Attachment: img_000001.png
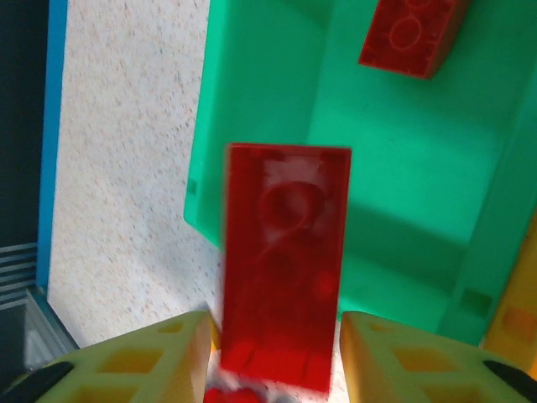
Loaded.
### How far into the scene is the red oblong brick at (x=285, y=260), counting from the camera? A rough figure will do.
0.09 m

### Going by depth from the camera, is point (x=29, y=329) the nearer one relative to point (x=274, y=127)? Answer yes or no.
no

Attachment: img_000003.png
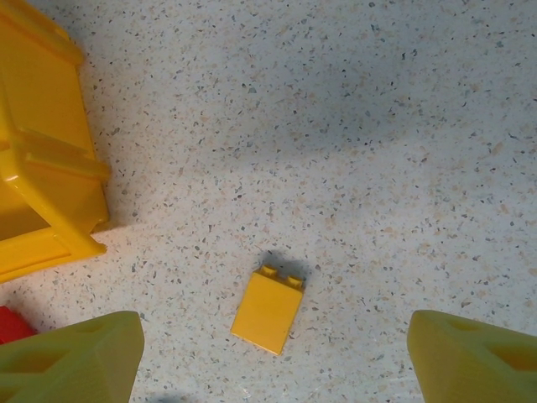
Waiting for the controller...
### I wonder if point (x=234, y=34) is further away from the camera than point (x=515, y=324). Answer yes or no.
yes

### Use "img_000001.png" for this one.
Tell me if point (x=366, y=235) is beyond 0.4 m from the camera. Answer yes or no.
no

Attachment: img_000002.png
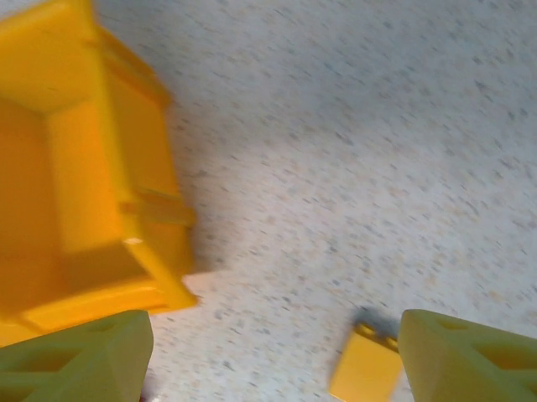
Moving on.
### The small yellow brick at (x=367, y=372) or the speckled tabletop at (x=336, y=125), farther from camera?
the speckled tabletop

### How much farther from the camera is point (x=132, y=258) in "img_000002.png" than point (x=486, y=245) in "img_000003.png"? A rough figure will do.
0.05 m

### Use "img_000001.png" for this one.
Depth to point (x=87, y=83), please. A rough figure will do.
0.35 m

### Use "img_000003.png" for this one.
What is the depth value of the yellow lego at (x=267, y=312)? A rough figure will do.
0.19 m

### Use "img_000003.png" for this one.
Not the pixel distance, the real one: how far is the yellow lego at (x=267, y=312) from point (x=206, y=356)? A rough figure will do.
0.05 m

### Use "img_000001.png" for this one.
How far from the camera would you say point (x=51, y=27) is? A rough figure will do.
0.40 m

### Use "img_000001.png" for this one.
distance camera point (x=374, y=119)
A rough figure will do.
0.17 m

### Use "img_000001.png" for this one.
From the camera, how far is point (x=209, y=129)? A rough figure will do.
0.14 m

